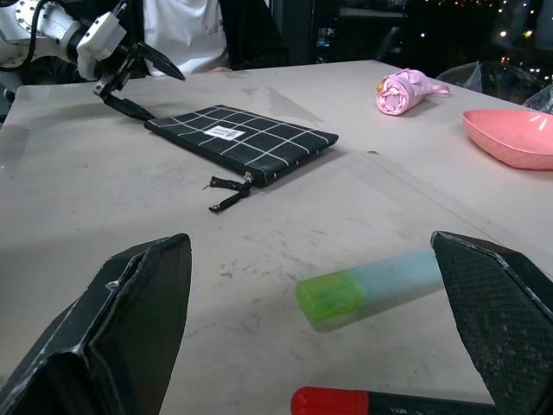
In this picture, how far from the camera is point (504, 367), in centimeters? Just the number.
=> 6.9
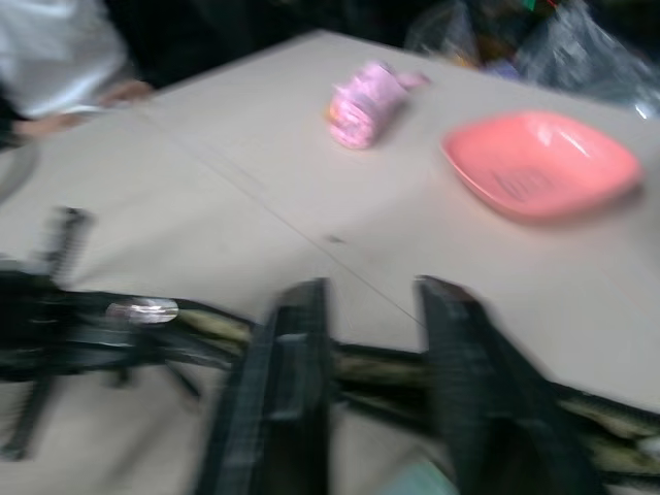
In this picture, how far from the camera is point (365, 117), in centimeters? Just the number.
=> 42.5
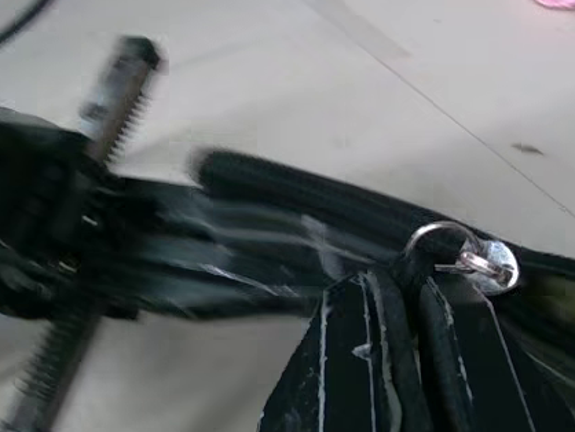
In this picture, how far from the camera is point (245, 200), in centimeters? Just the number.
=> 11.5
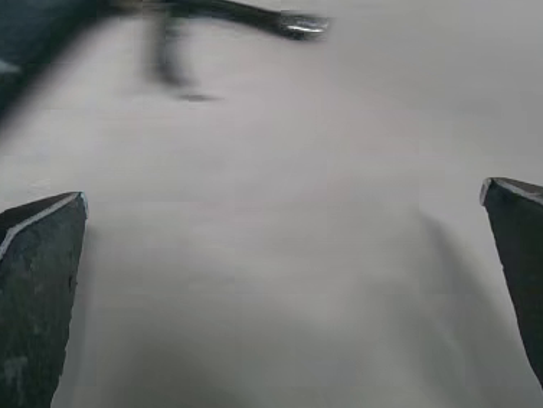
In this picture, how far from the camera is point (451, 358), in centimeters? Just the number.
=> 10.2
